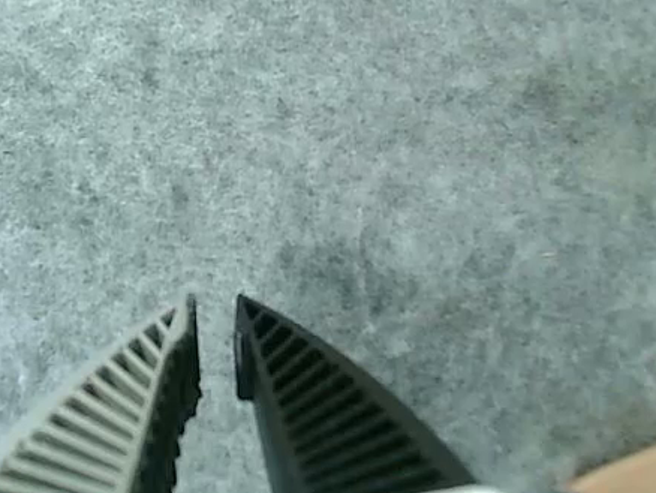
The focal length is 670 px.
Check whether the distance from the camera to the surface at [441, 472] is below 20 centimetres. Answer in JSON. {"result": true}
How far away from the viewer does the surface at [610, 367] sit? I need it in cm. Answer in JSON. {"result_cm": 15.6}
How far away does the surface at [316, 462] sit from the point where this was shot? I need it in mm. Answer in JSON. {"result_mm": 90}
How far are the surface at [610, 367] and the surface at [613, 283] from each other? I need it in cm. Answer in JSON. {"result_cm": 1.9}
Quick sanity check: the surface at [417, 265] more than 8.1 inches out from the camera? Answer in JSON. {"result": false}
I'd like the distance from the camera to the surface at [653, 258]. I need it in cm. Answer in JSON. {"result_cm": 15.9}
